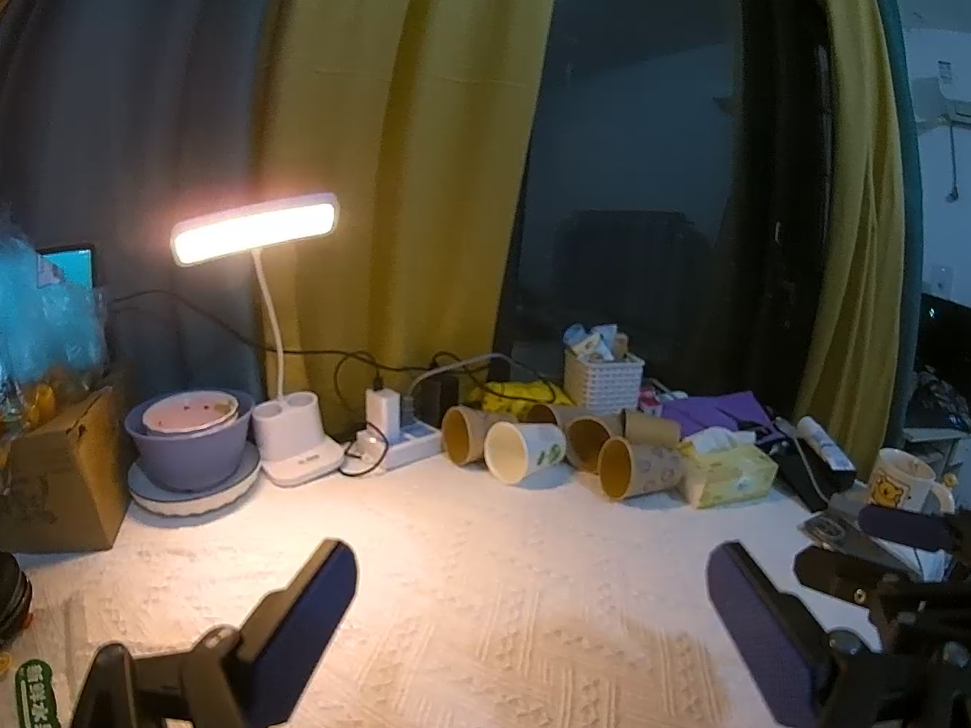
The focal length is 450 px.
Which direction, left or right, should a viewer glance to move from the white cup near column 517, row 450 over to the mug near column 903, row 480 in this picture?
Answer:
right
If the two vertical halves of the frame changed places, would the desk lamp be found to the right of the centre line?
Answer:
yes
Which thirds line could the mug reach without crossing the centre of the frame: left or right?
Answer:
right
Once the image is turned upside down by a half-turn rotation, is the white cup on the left or right of the desk lamp?
Answer:
left
